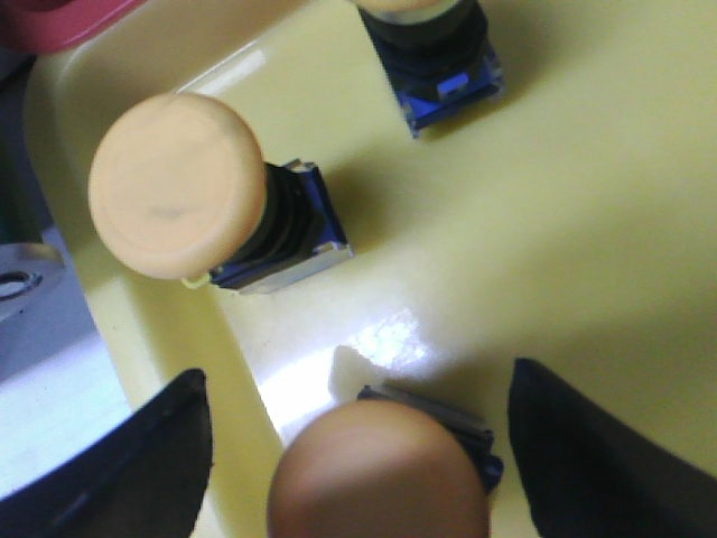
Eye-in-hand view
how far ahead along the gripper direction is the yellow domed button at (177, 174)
Roughly 1.1cm.
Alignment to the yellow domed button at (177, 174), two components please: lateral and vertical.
Left by 3.8cm, up by 4.7cm.
